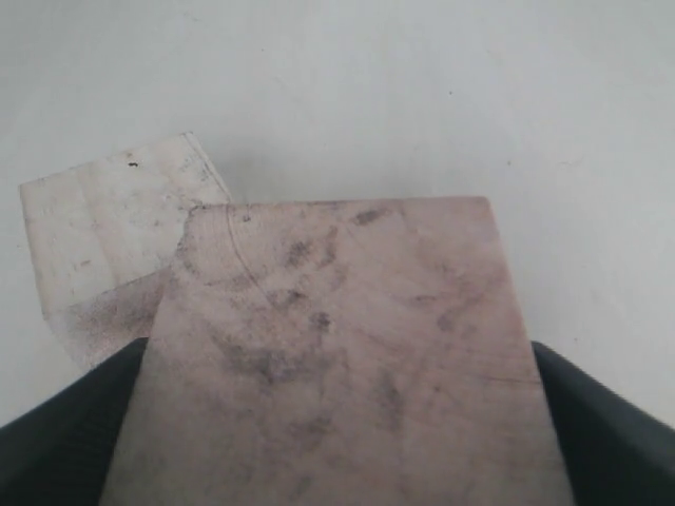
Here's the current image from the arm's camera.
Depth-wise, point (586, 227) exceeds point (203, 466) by 148 millimetres.
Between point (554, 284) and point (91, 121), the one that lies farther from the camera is point (91, 121).
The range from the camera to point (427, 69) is 325 millimetres.
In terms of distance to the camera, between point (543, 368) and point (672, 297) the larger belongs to point (672, 297).
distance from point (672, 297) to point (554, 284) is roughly 44 millimetres
